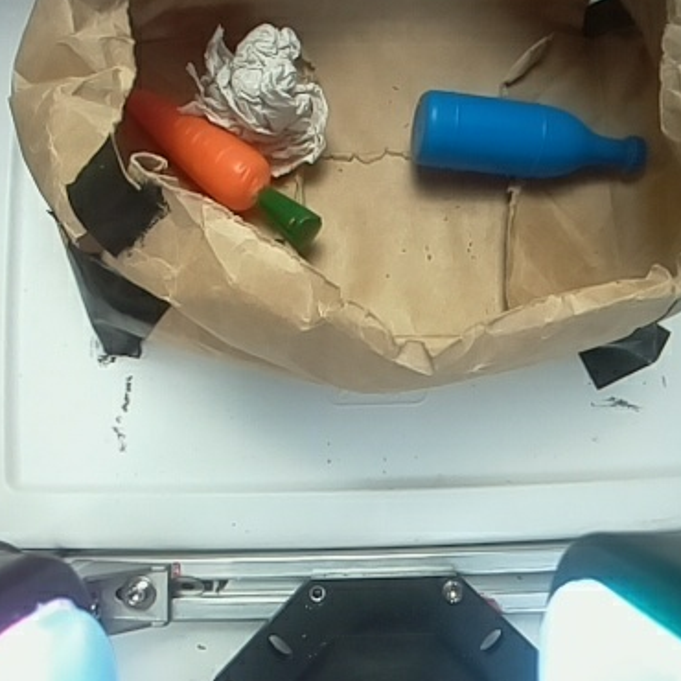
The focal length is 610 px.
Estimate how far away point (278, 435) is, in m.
0.29
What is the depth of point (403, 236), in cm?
29.7
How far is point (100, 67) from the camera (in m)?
0.20
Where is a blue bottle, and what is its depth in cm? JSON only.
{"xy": [518, 135], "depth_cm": 26.8}
